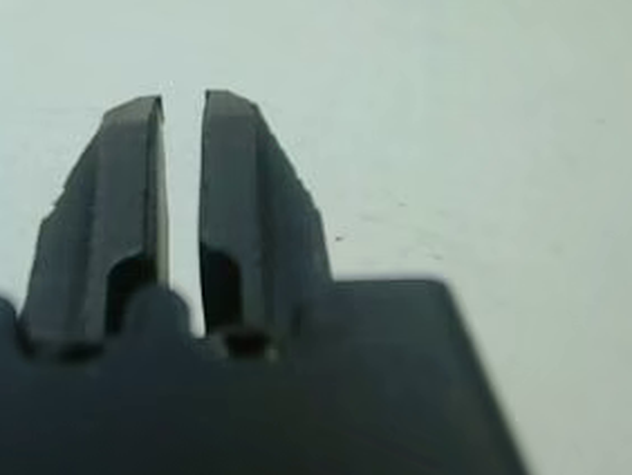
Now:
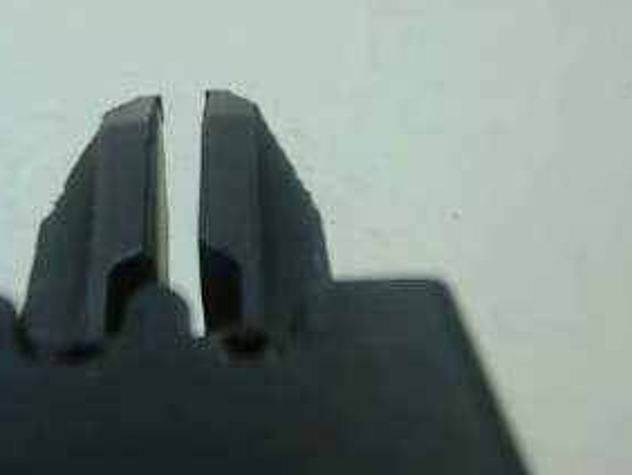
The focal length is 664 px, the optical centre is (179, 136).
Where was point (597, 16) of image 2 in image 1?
out of view
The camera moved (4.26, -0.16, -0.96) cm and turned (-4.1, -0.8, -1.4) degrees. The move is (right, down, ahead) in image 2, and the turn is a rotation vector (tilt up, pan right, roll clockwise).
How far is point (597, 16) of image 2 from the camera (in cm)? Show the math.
Same point in image 1: out of view, so can't triangulate
Estimated depth: about 47.3 cm
